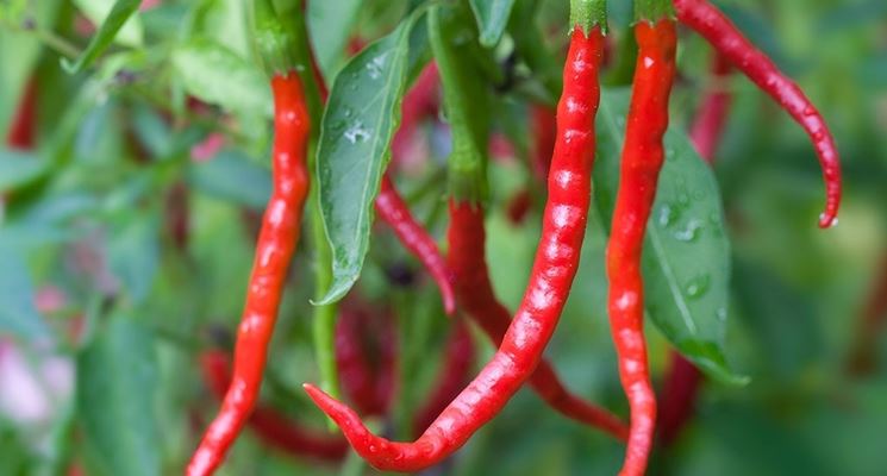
1. How far away from the viewer does the red chili pepper at pixel x=537, y=290 sit, in centimeters? Answer in a sentence.
That's 55.2cm.
2. Checking: how far is point x=100, y=354 from my camera right now, in centimeters? Tell me briefly.
About 78.2cm from the camera.
3. How much distance separates the camera from point x=711, y=312, in centimeters? Answer in a sentence.
The camera is 59.5cm from point x=711, y=312.
4. In the actual world, the green leaf at pixel x=676, y=242 is how far from the red chili pepper at pixel x=537, y=290, in centimeters? Tell me briefly.
roughly 7.3cm
